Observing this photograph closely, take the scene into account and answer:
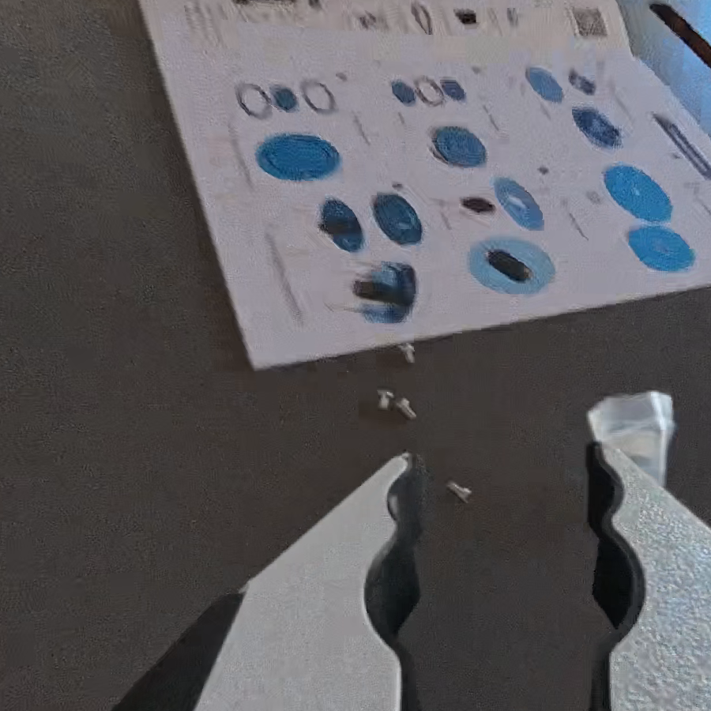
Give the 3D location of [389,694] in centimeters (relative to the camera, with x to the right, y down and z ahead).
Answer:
(0.3, 4.1, 7.1)

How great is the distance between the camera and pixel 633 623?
0.246ft

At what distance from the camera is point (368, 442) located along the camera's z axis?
0.237 meters

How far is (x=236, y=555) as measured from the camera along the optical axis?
0.208 metres

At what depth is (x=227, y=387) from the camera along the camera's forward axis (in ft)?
0.843

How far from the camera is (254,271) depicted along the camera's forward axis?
0.988 ft

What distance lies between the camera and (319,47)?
0.422 metres

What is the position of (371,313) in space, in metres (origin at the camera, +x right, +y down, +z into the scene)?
(0.009, -0.014, 0.283)

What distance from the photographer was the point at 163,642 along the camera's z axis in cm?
18.9

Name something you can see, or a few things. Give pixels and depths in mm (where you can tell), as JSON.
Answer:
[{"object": "tiny silver metal screws", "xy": [407, 411], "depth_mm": 245}, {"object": "small clear plastic bag", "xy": [632, 415]}]

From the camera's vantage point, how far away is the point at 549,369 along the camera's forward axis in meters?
0.259
